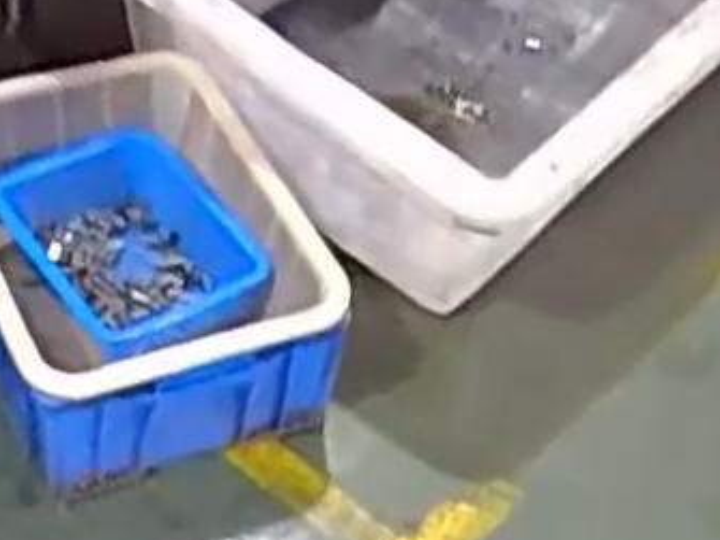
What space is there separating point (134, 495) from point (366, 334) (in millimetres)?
391

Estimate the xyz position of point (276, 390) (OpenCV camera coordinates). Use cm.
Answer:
(-9.2, 13.2, 160.6)

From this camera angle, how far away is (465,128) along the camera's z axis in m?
2.04

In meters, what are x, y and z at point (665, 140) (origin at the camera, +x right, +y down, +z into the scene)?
(0.442, -0.186, 2.144)

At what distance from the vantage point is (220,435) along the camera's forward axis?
1.63m

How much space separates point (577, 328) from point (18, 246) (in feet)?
2.21

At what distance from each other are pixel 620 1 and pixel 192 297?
2.820 ft

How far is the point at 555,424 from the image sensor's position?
67.15 inches

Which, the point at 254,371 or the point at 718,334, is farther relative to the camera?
the point at 718,334

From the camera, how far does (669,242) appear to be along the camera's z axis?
6.547 ft

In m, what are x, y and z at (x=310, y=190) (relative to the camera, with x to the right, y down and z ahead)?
(-0.061, -0.097, 1.802)

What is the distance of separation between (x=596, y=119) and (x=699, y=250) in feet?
1.53

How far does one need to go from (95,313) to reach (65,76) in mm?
301

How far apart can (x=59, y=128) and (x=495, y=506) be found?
2.220 ft

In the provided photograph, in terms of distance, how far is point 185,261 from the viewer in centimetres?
172.3

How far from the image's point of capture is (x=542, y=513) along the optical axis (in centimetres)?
164.6

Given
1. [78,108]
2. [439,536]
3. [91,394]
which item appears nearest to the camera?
[91,394]

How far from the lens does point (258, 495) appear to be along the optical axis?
1.61m

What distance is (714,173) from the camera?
2125 mm

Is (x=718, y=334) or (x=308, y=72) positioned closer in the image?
(x=308, y=72)

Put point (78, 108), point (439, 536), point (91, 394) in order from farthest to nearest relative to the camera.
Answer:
point (78, 108) → point (439, 536) → point (91, 394)

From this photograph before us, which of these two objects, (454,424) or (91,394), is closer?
(91,394)

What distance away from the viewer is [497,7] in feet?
7.17
